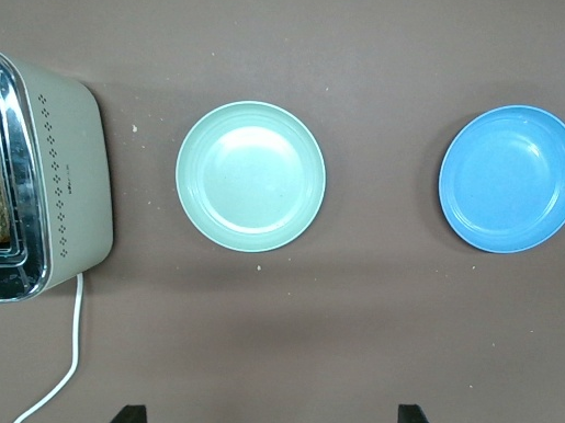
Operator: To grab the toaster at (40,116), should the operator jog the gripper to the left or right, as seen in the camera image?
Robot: Left.
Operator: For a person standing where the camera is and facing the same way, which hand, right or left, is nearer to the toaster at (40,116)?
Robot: Left.
